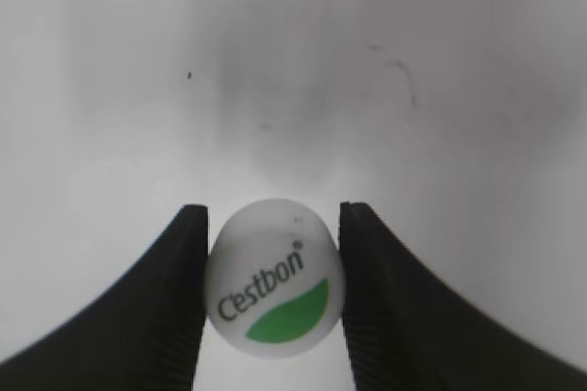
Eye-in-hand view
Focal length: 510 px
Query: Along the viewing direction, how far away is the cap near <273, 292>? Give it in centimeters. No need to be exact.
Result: Its depth is about 10 cm.
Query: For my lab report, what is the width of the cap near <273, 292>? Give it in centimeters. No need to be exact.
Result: Looks like 3 cm.
